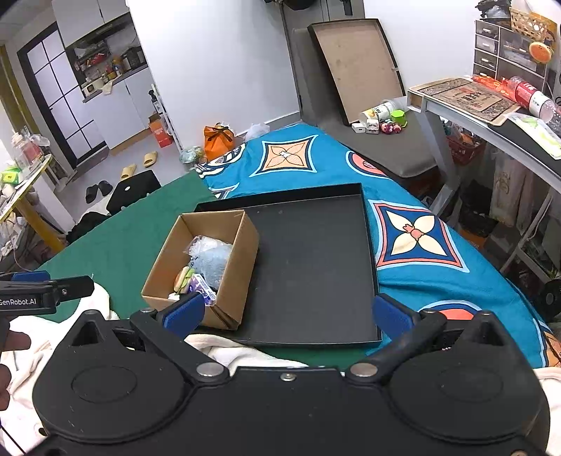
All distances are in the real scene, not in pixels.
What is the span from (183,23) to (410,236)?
5.131ft

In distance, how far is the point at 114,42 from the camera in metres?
1.78

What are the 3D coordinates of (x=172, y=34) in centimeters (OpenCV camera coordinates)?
(-65.5, -112.0, 106.9)

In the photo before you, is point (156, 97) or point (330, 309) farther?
point (156, 97)

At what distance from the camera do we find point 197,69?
1.29m

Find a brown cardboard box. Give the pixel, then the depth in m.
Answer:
(231,277), 0.385 m

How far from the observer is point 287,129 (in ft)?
2.71

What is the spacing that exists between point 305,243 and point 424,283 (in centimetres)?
23.6

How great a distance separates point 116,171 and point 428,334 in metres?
2.56

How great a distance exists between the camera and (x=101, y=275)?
0.57m

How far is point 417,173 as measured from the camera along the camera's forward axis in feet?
2.03

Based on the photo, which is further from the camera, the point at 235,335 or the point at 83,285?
the point at 235,335

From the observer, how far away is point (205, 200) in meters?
0.67

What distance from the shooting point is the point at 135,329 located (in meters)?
0.07

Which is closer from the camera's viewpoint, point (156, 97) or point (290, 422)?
point (290, 422)

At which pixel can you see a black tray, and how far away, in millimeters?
(316,263), 469 millimeters

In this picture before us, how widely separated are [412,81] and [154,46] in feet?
4.45

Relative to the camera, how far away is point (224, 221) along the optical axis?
48.2cm

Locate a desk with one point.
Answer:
(528, 141)

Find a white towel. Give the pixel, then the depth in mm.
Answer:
[224, 351], 351 mm

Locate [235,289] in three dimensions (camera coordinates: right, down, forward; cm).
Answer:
(-8.1, 9.0, 39.0)
